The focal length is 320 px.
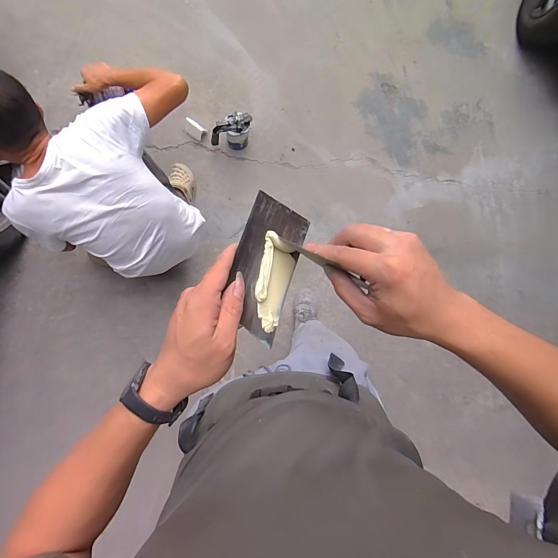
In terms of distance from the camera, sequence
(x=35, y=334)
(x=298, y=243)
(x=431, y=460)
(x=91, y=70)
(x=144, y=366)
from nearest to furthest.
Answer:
(x=144, y=366) < (x=298, y=243) < (x=91, y=70) < (x=35, y=334) < (x=431, y=460)

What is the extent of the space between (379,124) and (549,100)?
81.9cm

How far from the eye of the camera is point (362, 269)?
0.275 m

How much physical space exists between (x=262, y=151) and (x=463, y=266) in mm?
1100

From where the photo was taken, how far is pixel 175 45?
1.509m

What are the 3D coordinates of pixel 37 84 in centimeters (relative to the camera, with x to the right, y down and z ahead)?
(-114.3, -92.0, 141.5)

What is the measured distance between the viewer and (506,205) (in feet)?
5.125

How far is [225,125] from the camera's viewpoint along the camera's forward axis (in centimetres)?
133.9

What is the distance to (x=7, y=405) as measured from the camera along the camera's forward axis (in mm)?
1175

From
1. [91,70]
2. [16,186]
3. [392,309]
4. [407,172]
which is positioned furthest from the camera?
[407,172]

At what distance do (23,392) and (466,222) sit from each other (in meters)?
2.016

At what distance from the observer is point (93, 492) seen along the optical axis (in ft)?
0.974

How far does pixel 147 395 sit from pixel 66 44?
1.930m

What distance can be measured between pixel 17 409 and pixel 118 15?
73.33 inches

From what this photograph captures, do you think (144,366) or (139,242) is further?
(139,242)

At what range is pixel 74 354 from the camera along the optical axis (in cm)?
127.5

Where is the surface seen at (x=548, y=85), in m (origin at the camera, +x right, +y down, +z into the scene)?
(1.287, -0.929, 1.533)

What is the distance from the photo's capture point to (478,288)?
1.551m

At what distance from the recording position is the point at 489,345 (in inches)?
11.30

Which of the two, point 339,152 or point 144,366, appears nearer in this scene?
point 144,366

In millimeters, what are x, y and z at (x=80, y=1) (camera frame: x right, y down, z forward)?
(-992, -1390, 1483)

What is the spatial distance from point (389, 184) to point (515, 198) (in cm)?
60.4
